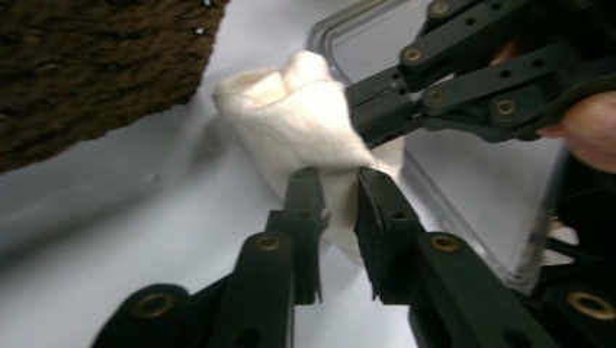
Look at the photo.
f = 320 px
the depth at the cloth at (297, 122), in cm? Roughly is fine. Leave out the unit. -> 8
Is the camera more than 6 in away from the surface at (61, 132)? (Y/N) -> N.
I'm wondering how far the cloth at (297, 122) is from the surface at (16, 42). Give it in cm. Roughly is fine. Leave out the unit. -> 6
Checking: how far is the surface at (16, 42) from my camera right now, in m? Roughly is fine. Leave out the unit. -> 0.06
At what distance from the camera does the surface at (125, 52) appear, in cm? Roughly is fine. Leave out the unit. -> 8
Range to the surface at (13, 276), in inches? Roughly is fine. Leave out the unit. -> 3
